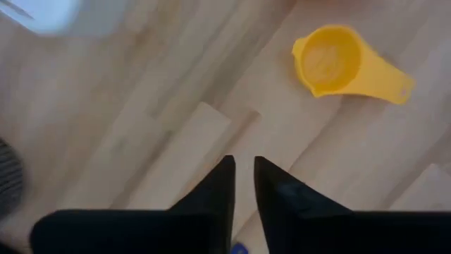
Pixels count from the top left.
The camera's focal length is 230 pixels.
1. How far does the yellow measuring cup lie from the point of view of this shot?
0.239 meters
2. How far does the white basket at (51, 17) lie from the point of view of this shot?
0.175 meters
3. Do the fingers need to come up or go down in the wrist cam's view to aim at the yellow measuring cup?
up
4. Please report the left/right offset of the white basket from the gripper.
0.147 meters to the left
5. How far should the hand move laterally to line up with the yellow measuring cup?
0.110 meters to the right
